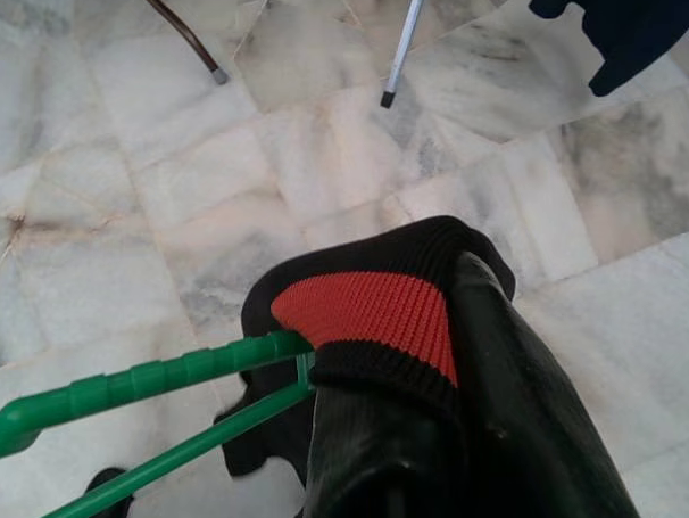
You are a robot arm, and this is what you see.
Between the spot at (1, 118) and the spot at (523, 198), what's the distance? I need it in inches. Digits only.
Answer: 40.3
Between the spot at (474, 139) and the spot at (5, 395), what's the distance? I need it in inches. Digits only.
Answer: 37.0
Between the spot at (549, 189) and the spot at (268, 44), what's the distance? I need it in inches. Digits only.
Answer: 25.7
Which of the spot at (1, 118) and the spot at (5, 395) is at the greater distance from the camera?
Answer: spot at (1, 118)
